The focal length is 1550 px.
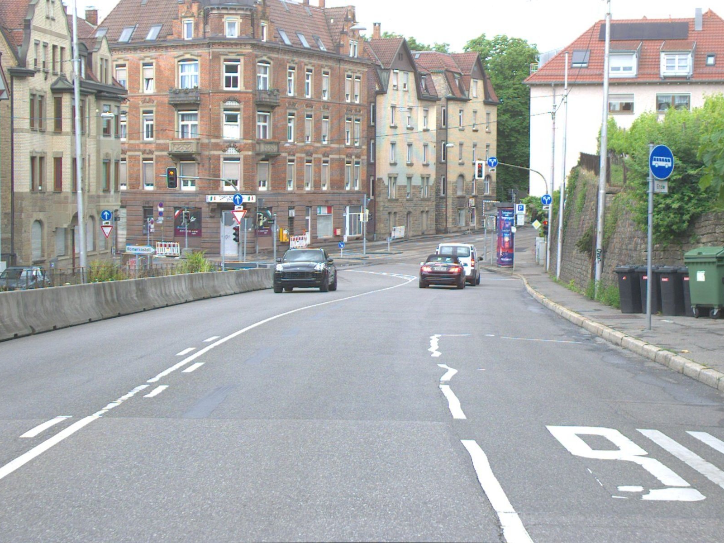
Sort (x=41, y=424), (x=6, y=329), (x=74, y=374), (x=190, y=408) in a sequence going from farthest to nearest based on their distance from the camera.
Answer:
(x=6, y=329) → (x=74, y=374) → (x=190, y=408) → (x=41, y=424)

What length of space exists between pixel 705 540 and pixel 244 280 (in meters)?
46.6

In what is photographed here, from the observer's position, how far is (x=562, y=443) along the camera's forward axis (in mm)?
11993

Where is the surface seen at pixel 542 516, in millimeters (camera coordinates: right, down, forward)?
(1023, 1382, 8798)

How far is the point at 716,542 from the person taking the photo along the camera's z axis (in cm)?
803

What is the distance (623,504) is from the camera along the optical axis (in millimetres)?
9194

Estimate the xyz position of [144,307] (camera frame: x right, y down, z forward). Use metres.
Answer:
(-5.28, 0.87, 37.56)

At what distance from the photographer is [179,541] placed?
25.8 ft

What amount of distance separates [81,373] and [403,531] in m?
10.8

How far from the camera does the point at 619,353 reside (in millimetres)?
23476

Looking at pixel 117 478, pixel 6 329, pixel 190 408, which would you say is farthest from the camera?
pixel 6 329

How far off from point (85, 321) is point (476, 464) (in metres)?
21.5

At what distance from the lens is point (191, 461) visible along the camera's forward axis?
10775 mm

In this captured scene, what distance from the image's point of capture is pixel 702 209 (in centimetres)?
3368

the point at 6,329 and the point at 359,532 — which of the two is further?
the point at 6,329

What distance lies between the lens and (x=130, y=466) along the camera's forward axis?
10.5 metres

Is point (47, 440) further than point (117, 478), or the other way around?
point (47, 440)

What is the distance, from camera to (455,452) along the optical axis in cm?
1128

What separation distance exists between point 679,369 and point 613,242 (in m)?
23.2

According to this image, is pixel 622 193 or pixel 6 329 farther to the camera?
pixel 622 193

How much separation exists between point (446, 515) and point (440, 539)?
0.76 metres

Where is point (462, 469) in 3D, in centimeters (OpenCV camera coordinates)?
(68, 133, 1055)

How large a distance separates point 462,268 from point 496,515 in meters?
53.6
